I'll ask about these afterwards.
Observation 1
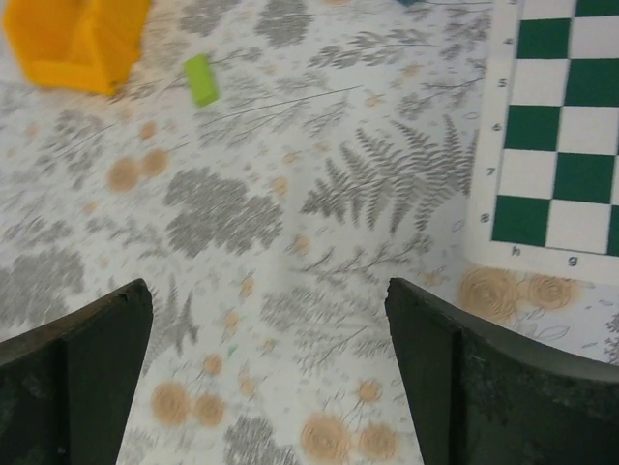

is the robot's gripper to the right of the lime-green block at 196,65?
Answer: Yes
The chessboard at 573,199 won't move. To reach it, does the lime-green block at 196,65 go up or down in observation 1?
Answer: down
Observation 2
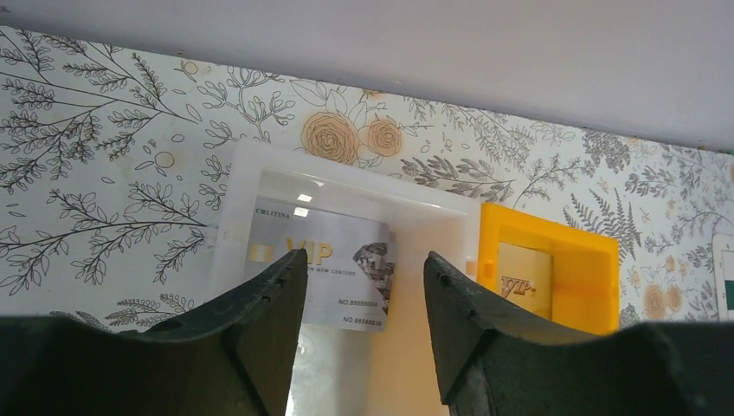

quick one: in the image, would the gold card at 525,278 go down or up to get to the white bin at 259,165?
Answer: up
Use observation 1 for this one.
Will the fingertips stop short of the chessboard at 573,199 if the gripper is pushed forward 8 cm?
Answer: Yes
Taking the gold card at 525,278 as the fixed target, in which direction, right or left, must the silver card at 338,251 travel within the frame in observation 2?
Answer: right
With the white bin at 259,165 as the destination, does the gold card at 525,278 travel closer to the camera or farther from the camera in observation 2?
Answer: closer
